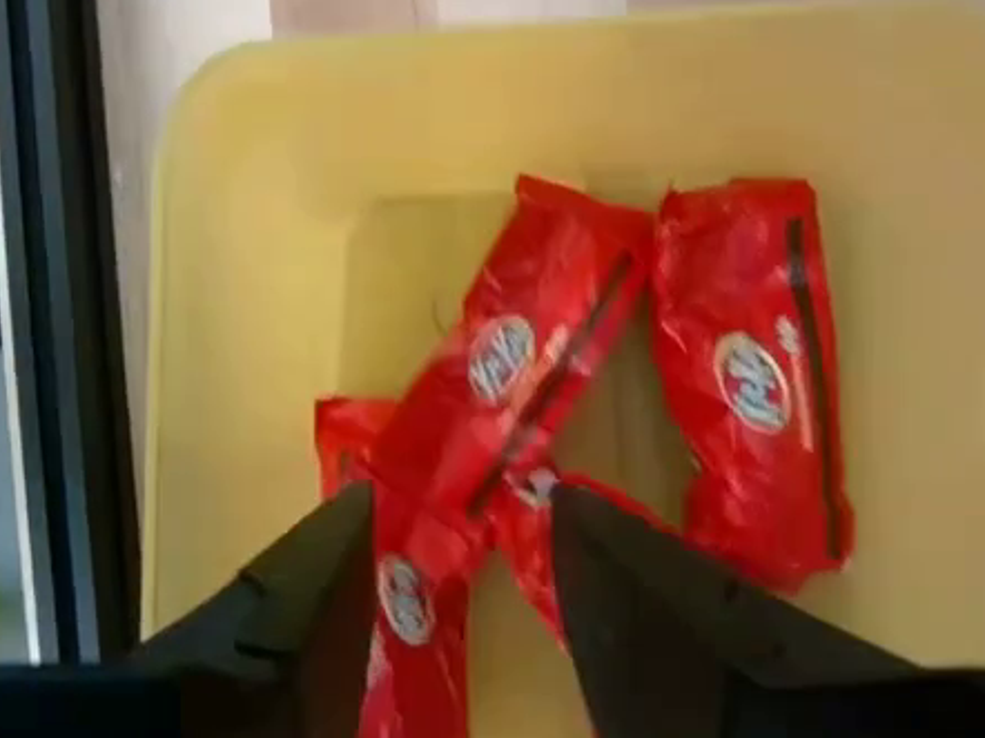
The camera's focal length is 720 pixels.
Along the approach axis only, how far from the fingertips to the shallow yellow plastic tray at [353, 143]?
About 53 millimeters, forward only.

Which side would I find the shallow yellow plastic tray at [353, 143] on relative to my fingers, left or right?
Left, that's it.

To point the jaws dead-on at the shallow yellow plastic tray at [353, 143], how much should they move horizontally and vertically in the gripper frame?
It's 20 millimeters left and 52 millimeters up in the gripper's frame.

